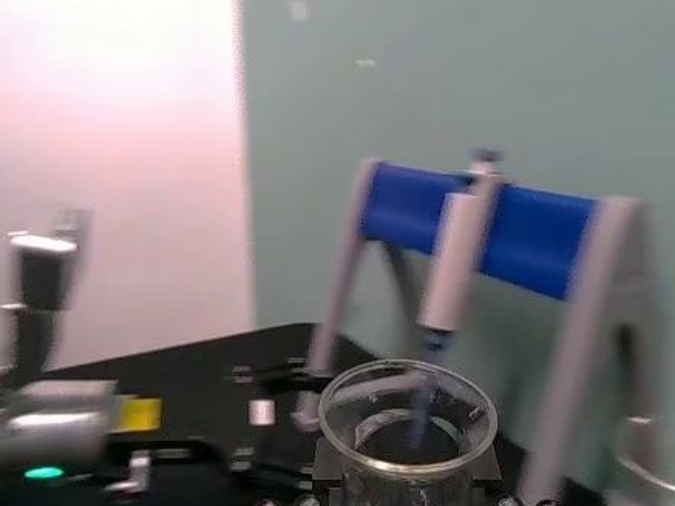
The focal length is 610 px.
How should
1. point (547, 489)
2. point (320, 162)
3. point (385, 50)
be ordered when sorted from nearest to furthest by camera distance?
point (547, 489), point (385, 50), point (320, 162)

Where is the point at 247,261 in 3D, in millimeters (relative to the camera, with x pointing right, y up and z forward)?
(-165, -16, 1151)

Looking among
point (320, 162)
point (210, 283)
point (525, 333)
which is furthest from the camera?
point (210, 283)

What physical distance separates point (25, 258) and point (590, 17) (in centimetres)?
42.7

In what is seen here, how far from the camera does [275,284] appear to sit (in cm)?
105.9

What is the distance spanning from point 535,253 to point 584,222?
0.042 m

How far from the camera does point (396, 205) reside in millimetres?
546

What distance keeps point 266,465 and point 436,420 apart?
238mm

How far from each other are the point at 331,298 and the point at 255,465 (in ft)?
0.831

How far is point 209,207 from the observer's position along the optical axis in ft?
3.573

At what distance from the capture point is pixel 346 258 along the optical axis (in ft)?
1.950

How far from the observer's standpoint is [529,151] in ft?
1.759

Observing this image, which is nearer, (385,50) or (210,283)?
(385,50)

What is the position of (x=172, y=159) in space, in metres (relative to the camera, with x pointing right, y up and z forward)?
(-0.275, 0.156, 1.041)

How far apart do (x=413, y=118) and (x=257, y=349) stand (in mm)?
368

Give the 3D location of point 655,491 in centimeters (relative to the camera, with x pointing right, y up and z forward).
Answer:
(18.7, -14.0, 34.1)

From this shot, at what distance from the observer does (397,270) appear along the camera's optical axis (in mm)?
635

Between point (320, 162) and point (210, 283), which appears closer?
point (320, 162)

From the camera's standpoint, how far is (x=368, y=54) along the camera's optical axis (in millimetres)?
734

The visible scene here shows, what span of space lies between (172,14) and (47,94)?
0.228m

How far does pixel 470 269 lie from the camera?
0.443 meters

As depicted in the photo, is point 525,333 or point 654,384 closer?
point 654,384

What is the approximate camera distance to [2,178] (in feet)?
3.094
